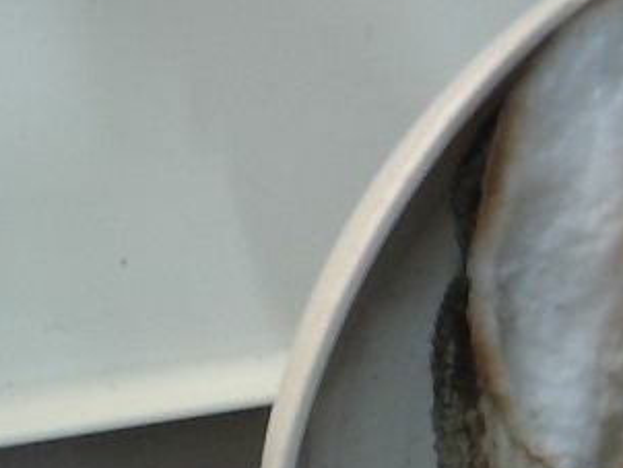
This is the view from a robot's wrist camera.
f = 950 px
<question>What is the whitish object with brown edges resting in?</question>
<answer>The dish with the pale rim</answer>
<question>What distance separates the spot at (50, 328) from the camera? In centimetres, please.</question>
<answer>23.3 centimetres.</answer>
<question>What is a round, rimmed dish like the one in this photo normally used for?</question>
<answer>Holding or serving food</answer>
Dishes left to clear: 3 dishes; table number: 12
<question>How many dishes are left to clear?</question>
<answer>3 dishes</answer>
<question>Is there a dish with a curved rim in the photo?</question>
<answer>Yes, there is</answer>
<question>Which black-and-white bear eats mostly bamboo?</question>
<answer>The giant panda</answer>
